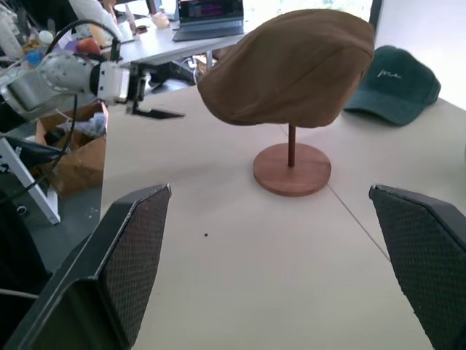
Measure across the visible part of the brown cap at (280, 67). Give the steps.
Physical size ≈ 19.5 cm
Edge pixels: (216, 65), (365, 70)
Size in the image = sqrt((365 - 216)^2 + (70 - 65)^2) = 149 px
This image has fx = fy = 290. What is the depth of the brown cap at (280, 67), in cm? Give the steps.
Distance from the camera = focal length * physical size / size in the image = 290 * 19.5 / 149 = 38.0 cm
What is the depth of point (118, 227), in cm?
6.7
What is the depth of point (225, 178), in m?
0.52
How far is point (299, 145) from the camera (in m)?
0.56
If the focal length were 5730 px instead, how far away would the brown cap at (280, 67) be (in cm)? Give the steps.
Distance from the camera = focal length * physical size / size in the image = 5730 * 19.5 / 149 = 749.9 cm
